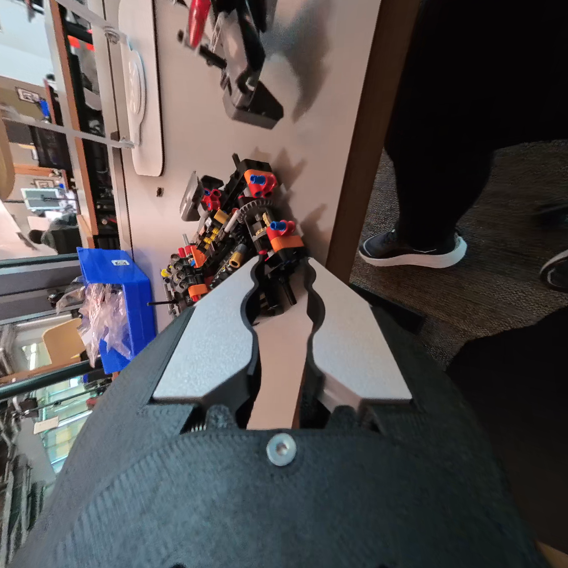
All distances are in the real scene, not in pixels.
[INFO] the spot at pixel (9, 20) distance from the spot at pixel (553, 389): 812.1cm
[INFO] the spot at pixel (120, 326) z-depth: 53.4cm
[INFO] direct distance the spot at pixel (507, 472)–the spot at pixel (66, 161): 407.1cm
